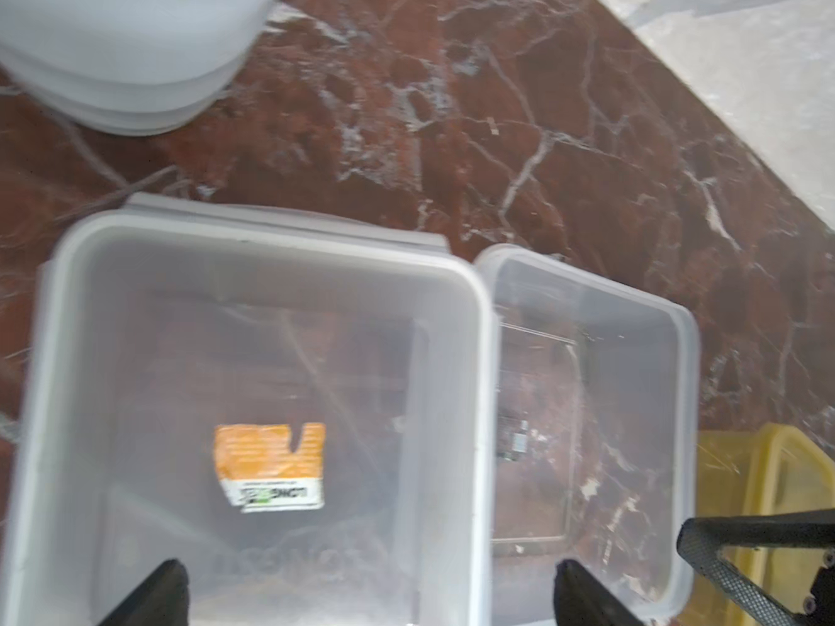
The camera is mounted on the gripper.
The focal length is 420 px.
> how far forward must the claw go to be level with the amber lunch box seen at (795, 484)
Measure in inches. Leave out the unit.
7
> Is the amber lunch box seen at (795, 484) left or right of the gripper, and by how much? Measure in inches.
right: 13
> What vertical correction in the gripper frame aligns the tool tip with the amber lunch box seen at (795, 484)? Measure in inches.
down: 6
